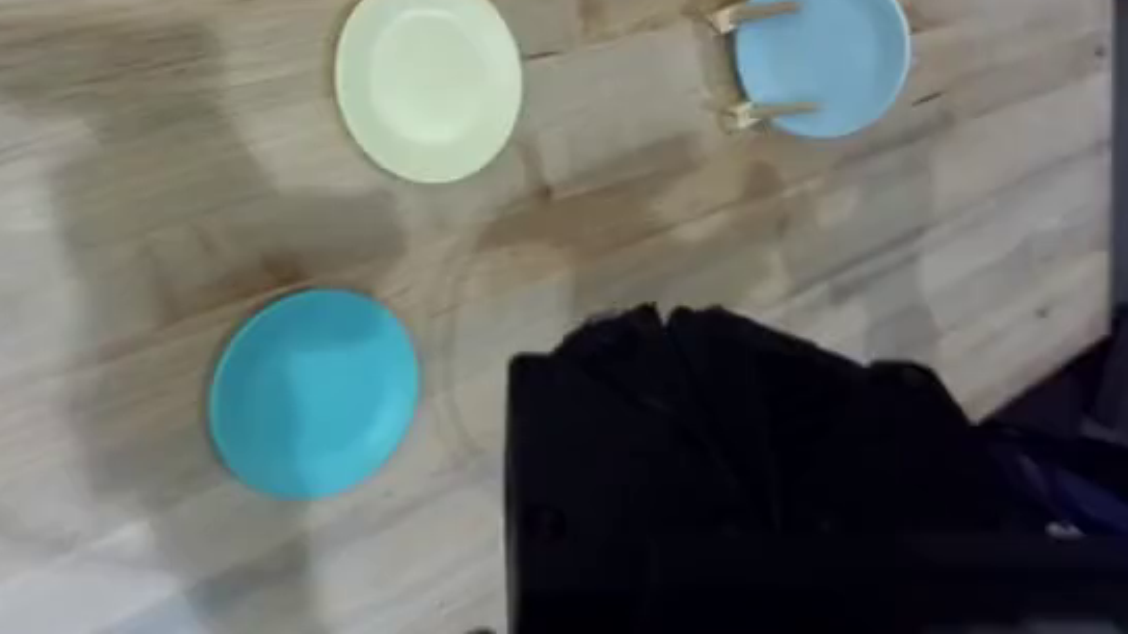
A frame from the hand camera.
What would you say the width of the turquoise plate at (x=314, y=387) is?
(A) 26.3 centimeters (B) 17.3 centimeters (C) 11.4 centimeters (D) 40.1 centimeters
C
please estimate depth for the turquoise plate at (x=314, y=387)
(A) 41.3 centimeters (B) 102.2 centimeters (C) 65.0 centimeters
A
